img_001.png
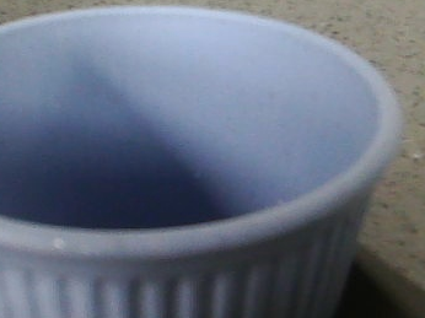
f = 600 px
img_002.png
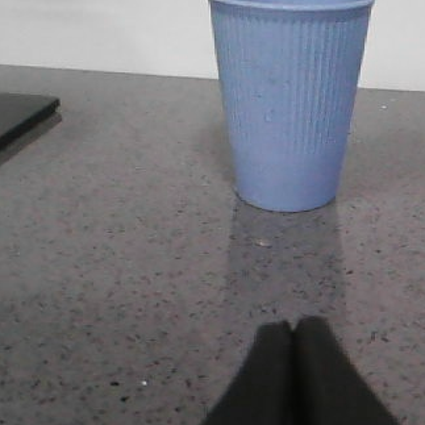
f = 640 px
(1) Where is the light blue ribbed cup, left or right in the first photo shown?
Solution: left
